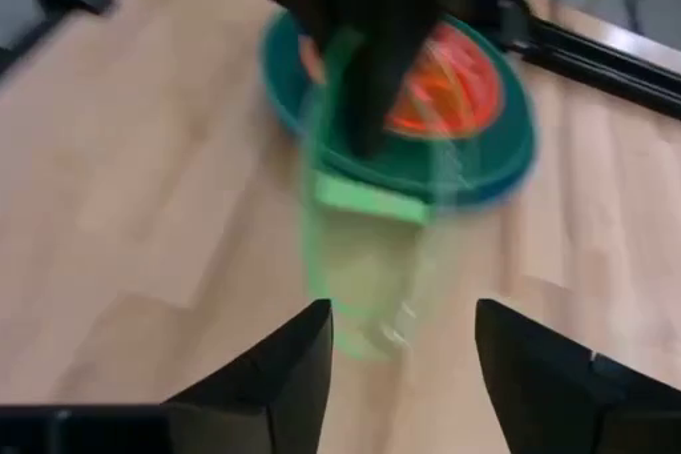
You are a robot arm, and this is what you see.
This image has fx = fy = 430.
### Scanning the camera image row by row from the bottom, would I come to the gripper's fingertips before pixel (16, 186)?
yes

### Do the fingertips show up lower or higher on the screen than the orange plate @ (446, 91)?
lower

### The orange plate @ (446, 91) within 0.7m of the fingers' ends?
yes

